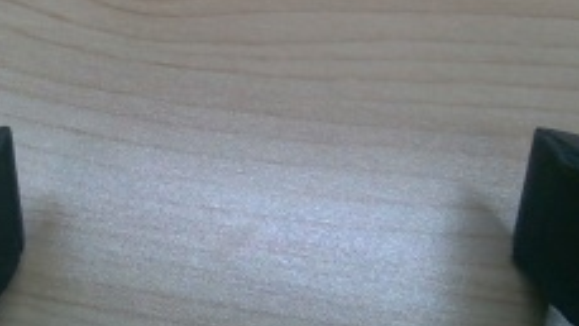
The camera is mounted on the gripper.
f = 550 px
Query: What's the depth to the spot at pixel (36, 190)? Give it in mm.
Result: 101 mm
Query: Compute the norm of the vector from the spot at pixel (64, 26) to the spot at pixel (342, 117). Give it in mm.
Result: 64 mm
Query: How far off is the spot at pixel (431, 94) from the spot at pixel (36, 190)? Give it in mm.
Result: 83 mm
Query: How far is the spot at pixel (431, 94) from me, looking through this camera? Give it in mm.
Result: 120 mm
Query: Please report the distance between the lens and the spot at pixel (342, 117). Give it in mm.
Result: 115 mm
Query: How much distance separates the camera from the spot at pixel (463, 216)? Give it in mm.
Result: 111 mm
